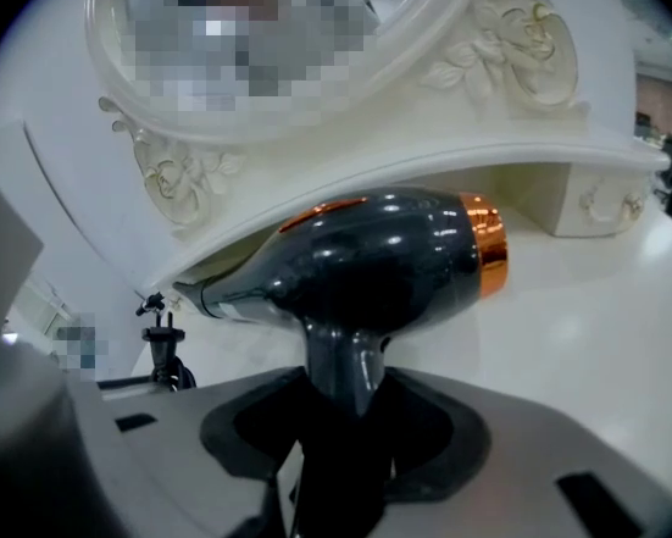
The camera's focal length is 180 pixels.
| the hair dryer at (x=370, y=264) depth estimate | 7.6cm |
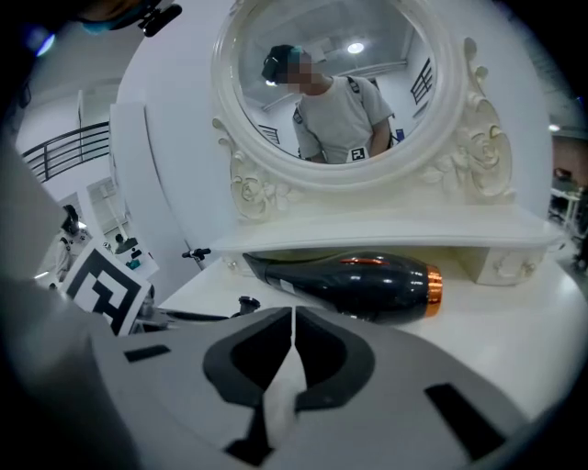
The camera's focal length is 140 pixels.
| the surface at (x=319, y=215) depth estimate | 30.2cm |
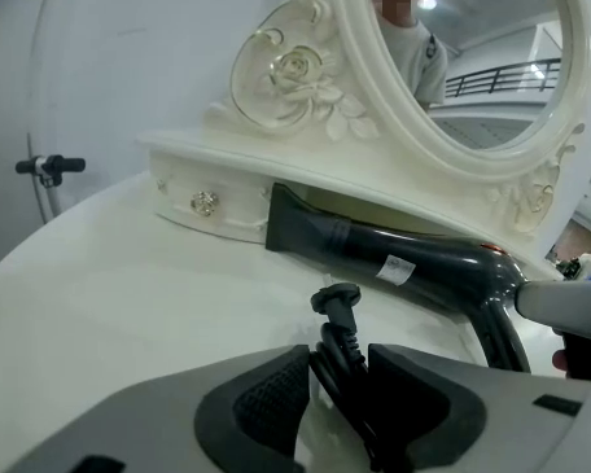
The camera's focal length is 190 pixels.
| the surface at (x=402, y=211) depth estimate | 17.9cm |
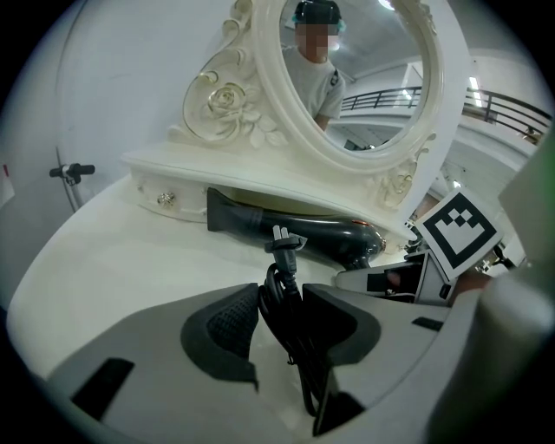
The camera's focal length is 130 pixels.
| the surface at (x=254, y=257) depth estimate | 19.3cm |
